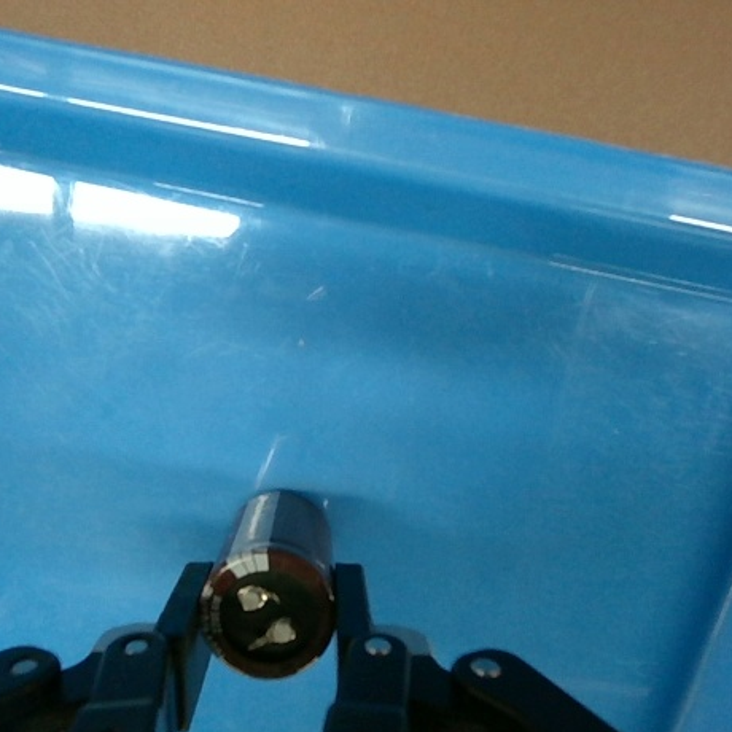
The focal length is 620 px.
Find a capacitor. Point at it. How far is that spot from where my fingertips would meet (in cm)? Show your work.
Where the fingertips would meet: at (271, 621), depth ≈ 16.4 cm
Capacitor: at (268, 592), depth ≈ 13.0 cm
Forward = object depth − fingertip depth = 13.0 − 16.4 = -3.4 cm
Right of the fingertips ≈ 0.1 cm
Down from the fingertips ≈ -1.9 cm
Distance = √(forward² + right² + down²) = √((-3.4)² + 0.1² + (-1.9)²) = 3.9 cm
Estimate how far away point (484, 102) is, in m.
0.151
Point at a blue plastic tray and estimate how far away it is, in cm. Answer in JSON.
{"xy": [116, 295], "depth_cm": 16.7}
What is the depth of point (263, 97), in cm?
12.9
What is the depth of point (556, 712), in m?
0.097
